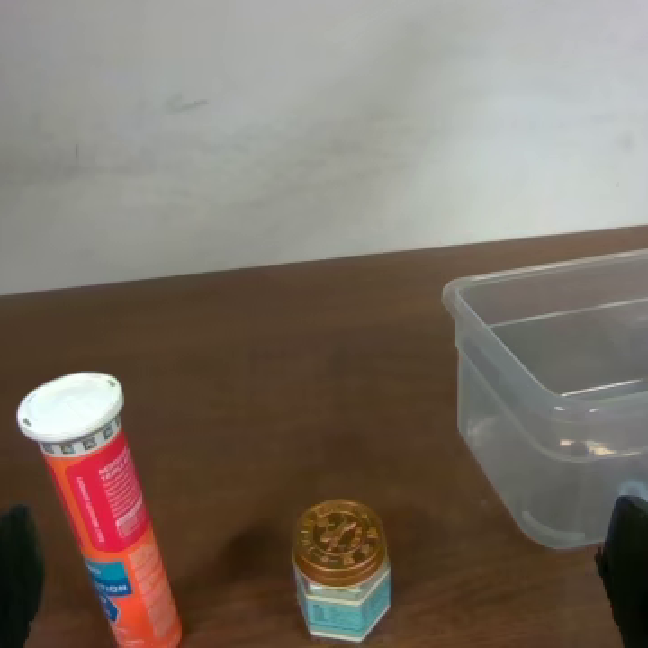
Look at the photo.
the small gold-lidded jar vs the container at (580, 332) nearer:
the small gold-lidded jar
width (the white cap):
3.4 centimeters
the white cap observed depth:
19.7 centimeters
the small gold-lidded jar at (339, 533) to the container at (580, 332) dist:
21.8 centimeters
